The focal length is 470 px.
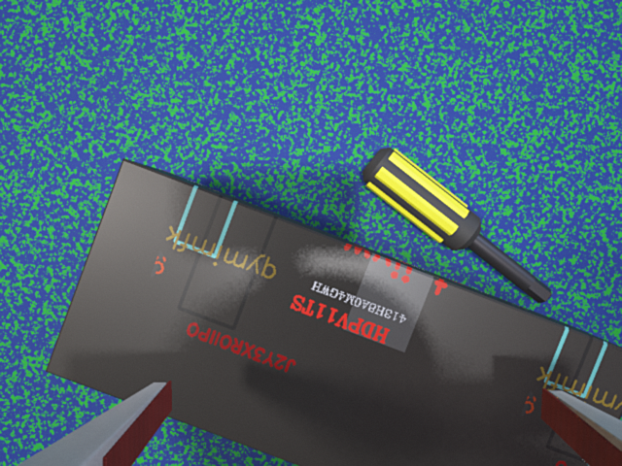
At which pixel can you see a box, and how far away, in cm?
[315,339], 16.3 cm

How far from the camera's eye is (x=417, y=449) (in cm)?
16.5

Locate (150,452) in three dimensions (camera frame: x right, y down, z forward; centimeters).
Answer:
(-7.5, 10.2, 21.8)

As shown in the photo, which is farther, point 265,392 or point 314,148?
point 314,148

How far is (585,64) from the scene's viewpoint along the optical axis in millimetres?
212

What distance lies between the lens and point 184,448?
21.8 centimetres

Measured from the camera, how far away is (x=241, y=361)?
6.44 inches

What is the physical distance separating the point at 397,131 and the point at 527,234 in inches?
3.00

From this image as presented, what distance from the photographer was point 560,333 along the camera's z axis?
16.3 centimetres

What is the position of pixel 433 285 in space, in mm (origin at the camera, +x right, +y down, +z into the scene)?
(43, 18, 163)

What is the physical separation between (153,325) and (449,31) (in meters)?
0.177

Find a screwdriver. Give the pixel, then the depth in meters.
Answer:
(442, 216), 0.195 meters

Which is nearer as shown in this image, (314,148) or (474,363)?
(474,363)

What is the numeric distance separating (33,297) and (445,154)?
19.9cm

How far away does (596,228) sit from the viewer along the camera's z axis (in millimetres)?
215

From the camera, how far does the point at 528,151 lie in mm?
213

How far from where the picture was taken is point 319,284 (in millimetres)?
162

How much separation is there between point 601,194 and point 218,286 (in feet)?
0.578
